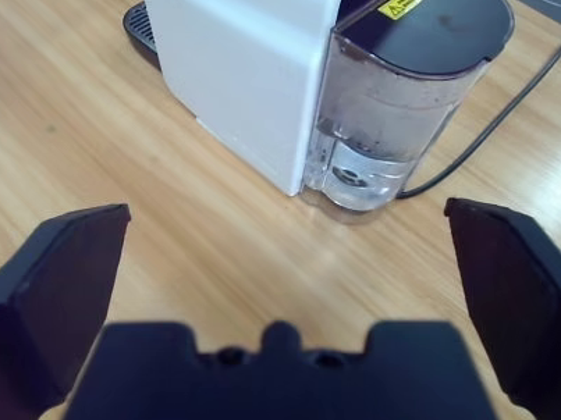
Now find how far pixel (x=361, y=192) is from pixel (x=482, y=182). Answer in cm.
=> 14.3 cm
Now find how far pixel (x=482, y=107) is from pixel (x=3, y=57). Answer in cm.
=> 48.8 cm
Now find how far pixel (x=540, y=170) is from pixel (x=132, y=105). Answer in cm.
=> 39.5 cm
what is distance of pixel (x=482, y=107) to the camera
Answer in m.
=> That's 0.428 m.
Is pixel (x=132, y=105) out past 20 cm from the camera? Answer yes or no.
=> Yes.
